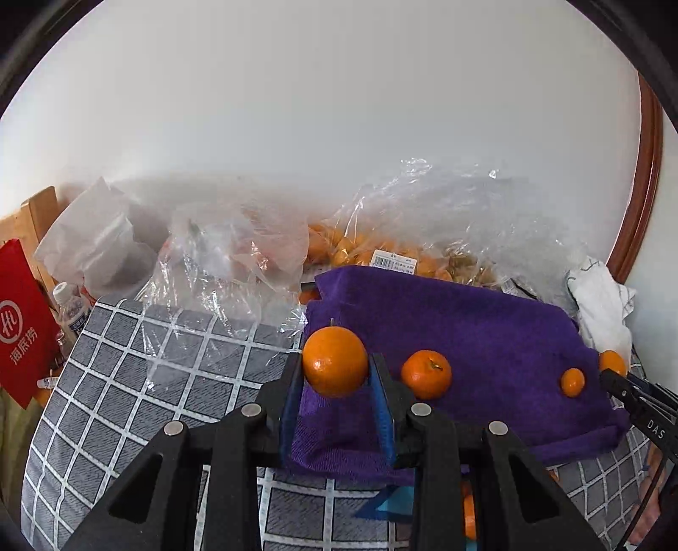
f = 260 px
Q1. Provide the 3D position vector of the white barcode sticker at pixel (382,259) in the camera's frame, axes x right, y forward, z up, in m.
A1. (0.061, 0.331, 0.046)

